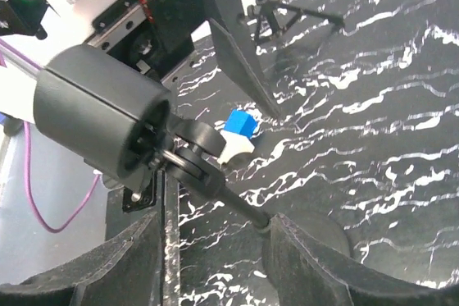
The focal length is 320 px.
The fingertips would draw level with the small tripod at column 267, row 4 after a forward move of 43.4 cm.
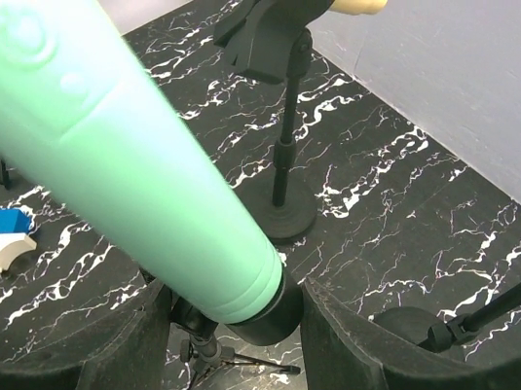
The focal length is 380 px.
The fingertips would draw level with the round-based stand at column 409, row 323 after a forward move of 13.1 cm.
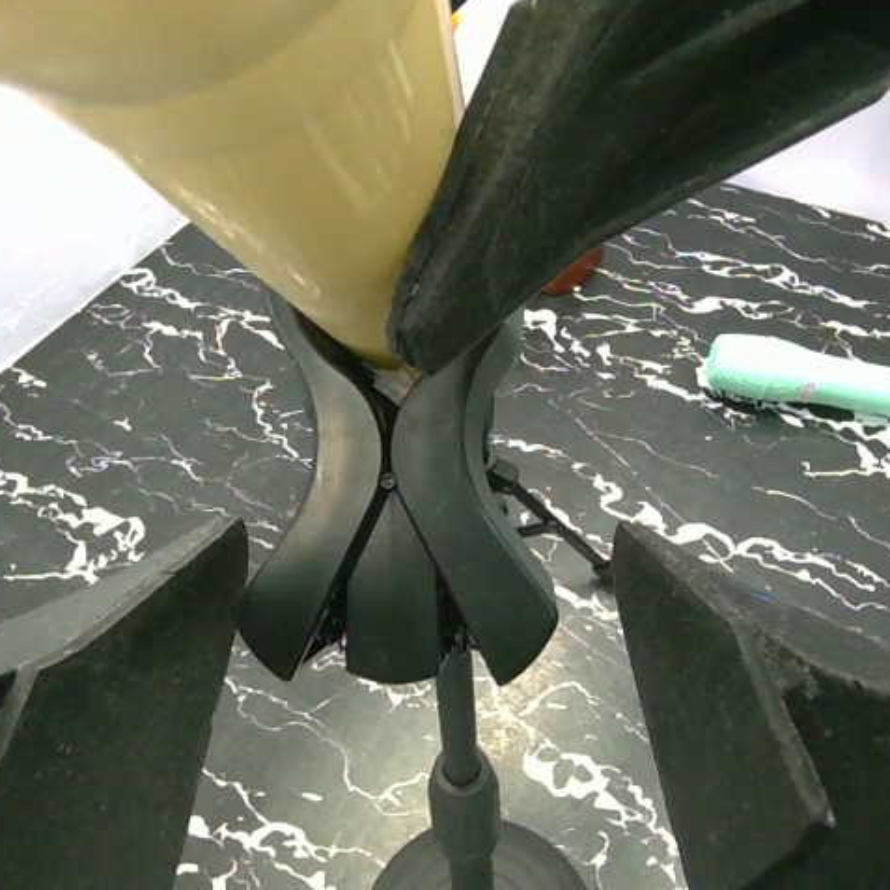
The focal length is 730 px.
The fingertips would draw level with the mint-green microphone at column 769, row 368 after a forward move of 28.3 cm.
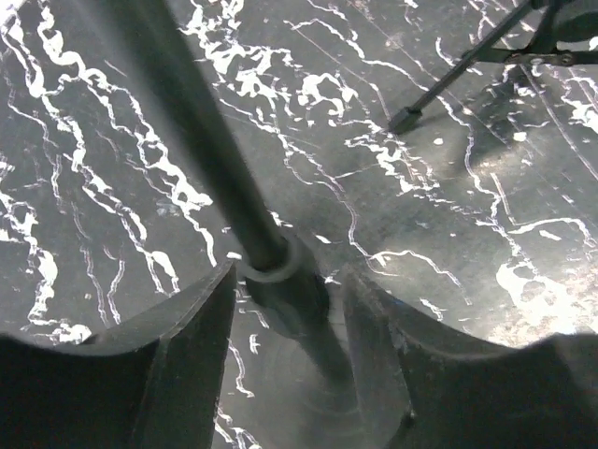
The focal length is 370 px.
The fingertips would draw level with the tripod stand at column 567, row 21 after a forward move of 8.7 cm.
